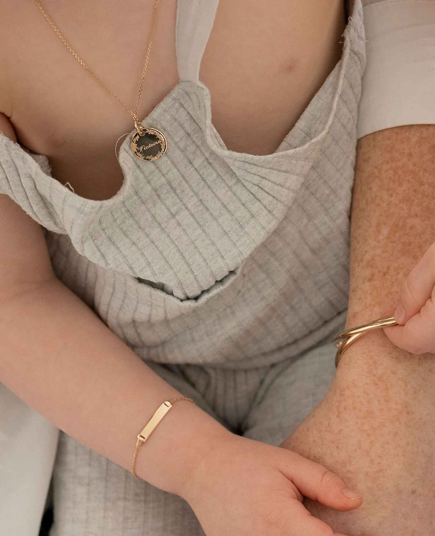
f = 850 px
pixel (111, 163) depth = 41.6 centimeters
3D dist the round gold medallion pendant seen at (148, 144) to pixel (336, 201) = 11.8 centimeters
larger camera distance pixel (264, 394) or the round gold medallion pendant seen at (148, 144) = Pixel (264, 394)
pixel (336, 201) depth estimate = 46.0 centimeters
